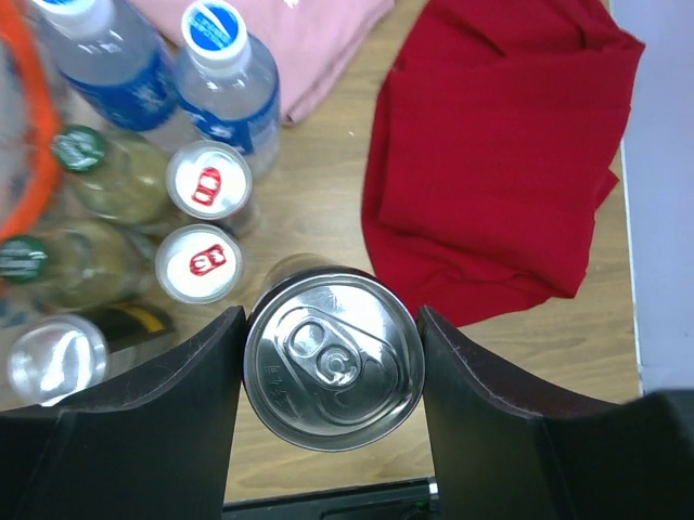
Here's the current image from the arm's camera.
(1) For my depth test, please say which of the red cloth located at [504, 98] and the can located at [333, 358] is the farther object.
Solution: The red cloth.
